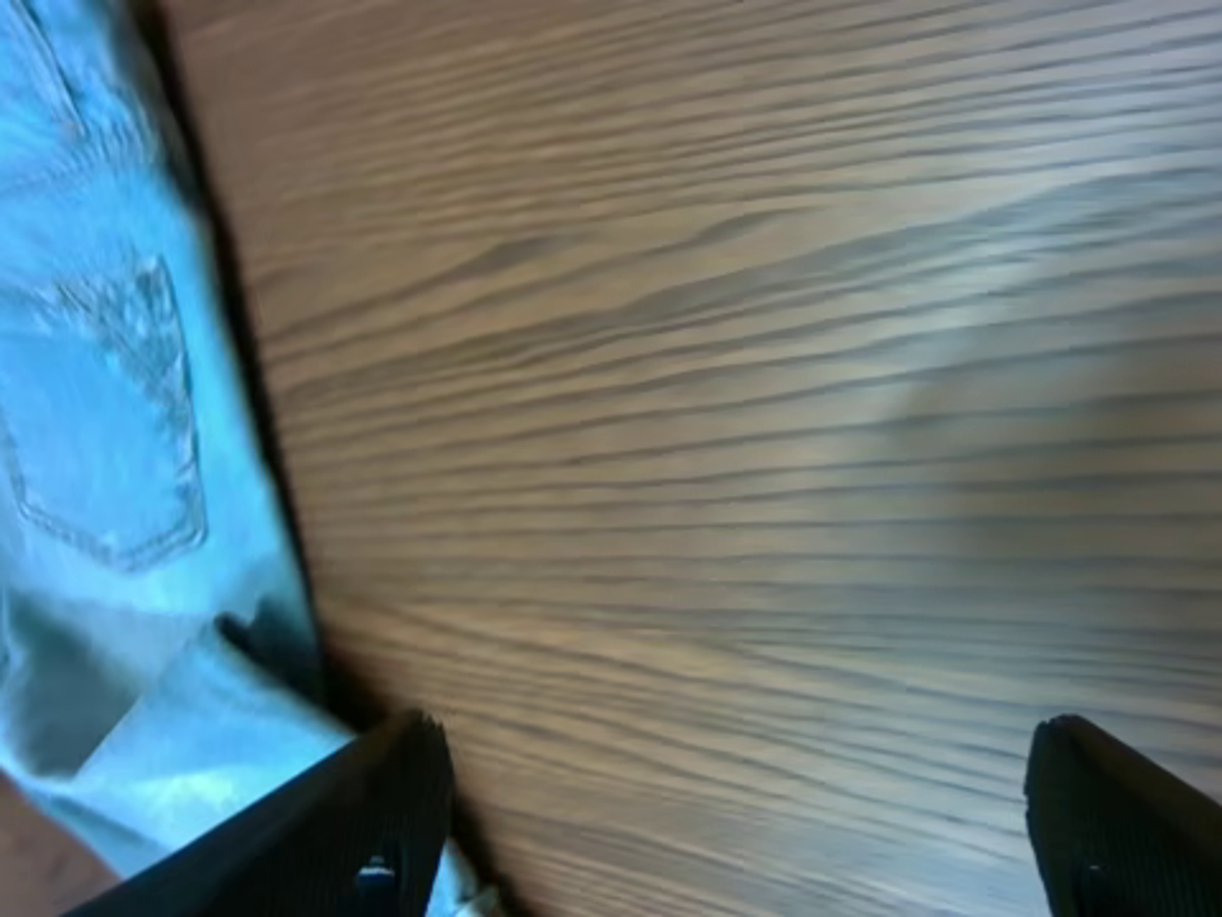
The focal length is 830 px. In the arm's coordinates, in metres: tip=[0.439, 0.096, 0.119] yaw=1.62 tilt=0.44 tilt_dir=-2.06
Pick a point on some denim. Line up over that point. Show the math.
Denim: pixel (108, 526)
Going straight down, the gripper lands at: (928, 497)
Gap right in the picture ≈ -0.337 m
Gap up in the picture ≈ -0.047 m
Picture right, in the arm's axes = (cos(yaw), sin(yaw)) = (cos(1.62), sin(1.62)) = (-0.049, 0.999)
Picture up, in the arm's axes = (-sin(yaw), cos(yaw)) = (-0.999, -0.049)
Move = gap right * picture right + gap up * picture up = -0.337 * (-0.049, 0.999) + (-0.047) * (-0.999, -0.049) = (0.063, -0.334) m
Target = tip + move = (0.439, 0.096) + (0.063, -0.334) = (0.502, -0.238) m
Length of the move = sqrt(0.063^2 + (-0.334)^2) = 0.340 m
Lined up before the move (within 0.02 m)? 0.340 >= 0.02, so no
